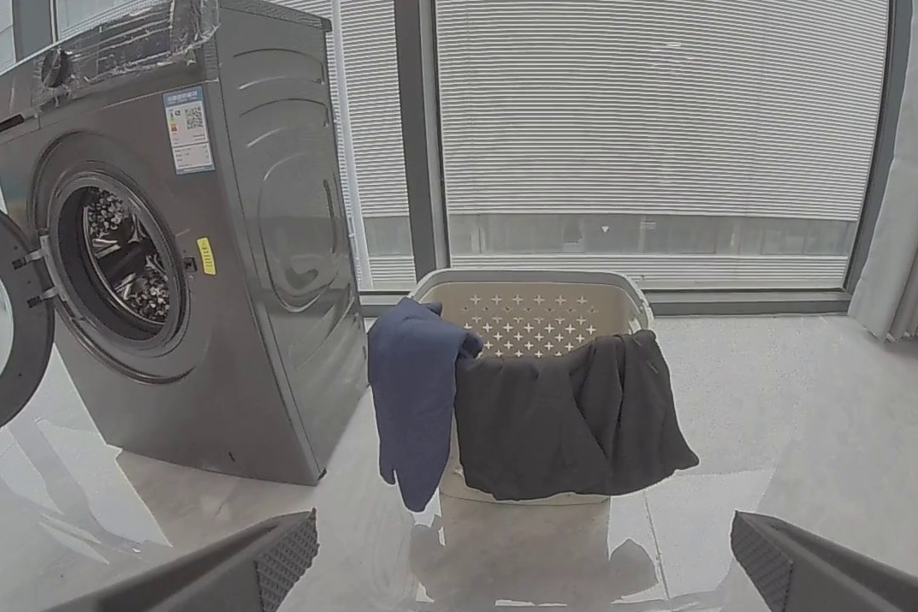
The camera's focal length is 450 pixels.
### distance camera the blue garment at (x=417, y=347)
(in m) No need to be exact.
0.57 m, roughly.

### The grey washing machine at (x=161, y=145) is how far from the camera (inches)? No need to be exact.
Somewhere near 19 in.

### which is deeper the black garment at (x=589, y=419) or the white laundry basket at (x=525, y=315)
The white laundry basket, I'd say.

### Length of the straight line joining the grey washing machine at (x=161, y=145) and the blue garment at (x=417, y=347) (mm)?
Roughly 449 mm.

